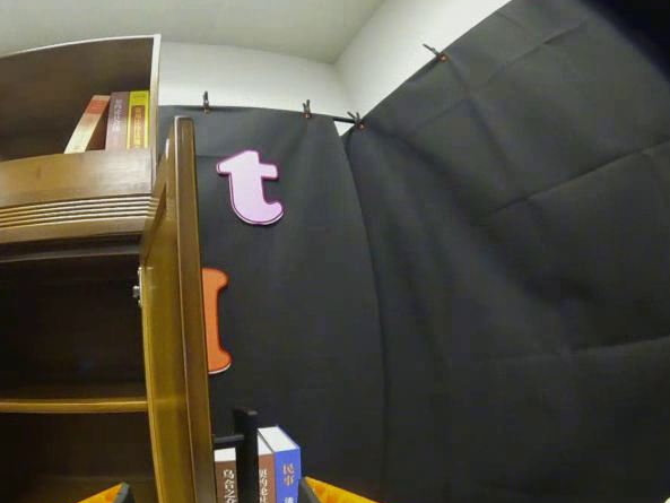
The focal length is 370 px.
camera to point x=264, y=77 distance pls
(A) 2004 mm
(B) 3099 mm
A
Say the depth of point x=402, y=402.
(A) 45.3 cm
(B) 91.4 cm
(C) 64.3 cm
B
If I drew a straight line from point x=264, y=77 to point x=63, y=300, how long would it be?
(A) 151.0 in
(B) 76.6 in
B
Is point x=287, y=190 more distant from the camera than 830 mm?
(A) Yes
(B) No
A
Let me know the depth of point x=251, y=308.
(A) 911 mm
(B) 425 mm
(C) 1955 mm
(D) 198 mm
A
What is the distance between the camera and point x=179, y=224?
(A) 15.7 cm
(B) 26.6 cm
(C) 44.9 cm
A
